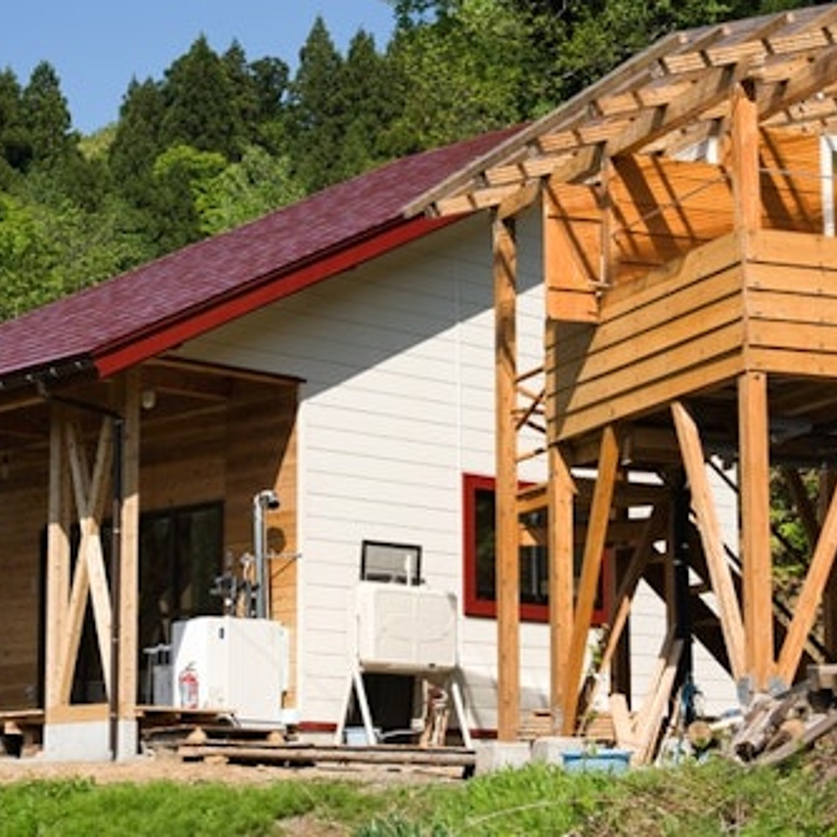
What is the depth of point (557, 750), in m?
15.039
